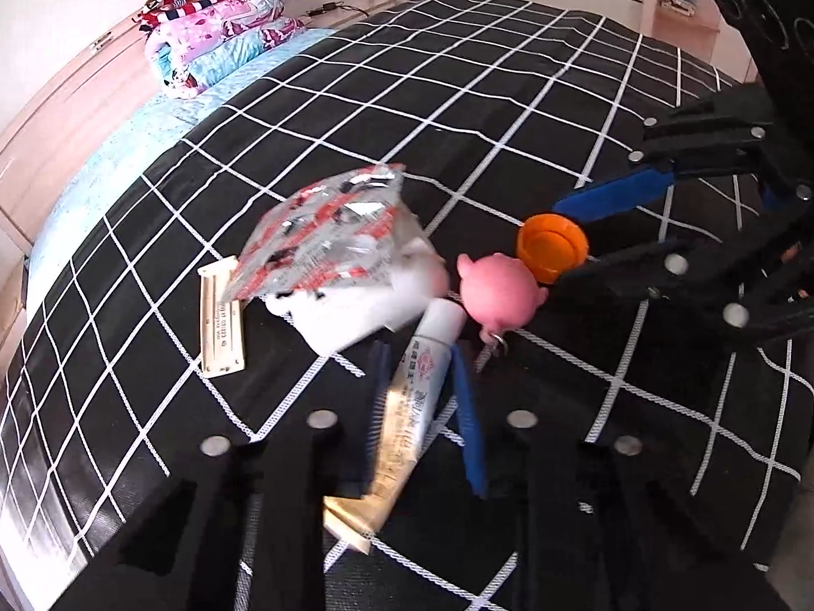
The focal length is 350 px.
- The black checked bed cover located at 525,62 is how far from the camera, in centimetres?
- 25.2 cm
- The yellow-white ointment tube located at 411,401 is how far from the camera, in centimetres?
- 11.1 cm
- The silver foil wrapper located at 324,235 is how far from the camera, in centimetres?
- 13.1 cm
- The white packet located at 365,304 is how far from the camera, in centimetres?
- 12.2 cm
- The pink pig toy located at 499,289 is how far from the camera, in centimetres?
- 11.8 cm
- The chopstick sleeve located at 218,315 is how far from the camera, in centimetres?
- 14.7 cm
